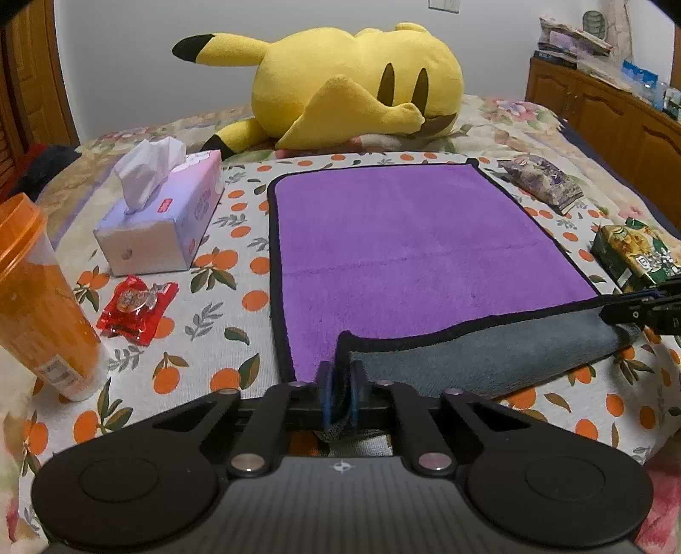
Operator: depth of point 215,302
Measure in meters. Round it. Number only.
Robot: 0.23
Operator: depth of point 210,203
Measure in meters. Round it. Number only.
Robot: 0.30
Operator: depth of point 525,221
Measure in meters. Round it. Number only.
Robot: 0.31
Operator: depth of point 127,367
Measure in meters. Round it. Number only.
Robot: 0.18
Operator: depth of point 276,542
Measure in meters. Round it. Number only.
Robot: 0.04
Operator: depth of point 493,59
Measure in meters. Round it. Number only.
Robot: 1.23
